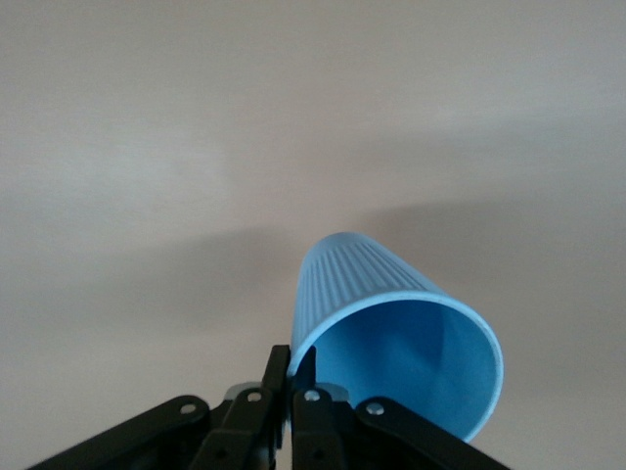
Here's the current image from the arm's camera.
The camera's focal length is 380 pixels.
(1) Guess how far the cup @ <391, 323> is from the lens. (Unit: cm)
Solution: Maybe 22.2 centimeters.
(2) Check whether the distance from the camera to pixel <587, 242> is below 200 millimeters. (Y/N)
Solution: N.
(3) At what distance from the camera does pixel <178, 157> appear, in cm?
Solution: Pixel <178, 157> sits about 32.2 centimeters away.
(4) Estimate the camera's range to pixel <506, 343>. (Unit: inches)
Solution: Its depth is about 14.7 inches.
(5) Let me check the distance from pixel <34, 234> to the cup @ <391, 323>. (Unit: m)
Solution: About 0.315 meters, straight-line.
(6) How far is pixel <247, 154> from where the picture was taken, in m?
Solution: 0.325 meters, roughly.
